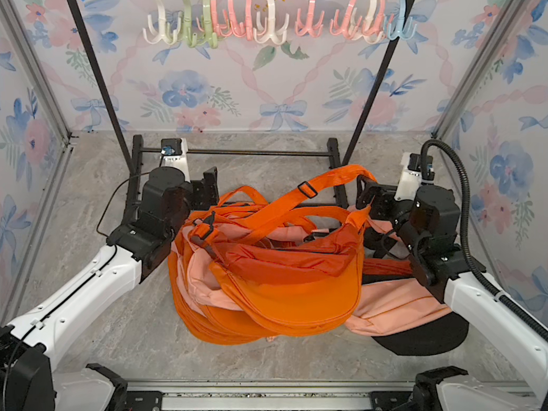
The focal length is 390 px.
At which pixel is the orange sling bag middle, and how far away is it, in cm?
(206, 327), 83.2 cm
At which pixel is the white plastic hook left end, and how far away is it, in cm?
(166, 32), 73.5 cm
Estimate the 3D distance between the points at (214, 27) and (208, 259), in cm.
47.4
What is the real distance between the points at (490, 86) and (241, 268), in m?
0.844
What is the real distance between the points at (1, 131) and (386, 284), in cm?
93.7
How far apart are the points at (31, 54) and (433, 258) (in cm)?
103.2
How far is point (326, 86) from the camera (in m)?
1.141
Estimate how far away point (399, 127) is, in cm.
126.4
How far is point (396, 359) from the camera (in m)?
0.819
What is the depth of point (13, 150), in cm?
100.0
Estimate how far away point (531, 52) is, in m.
0.902
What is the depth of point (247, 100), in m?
1.178
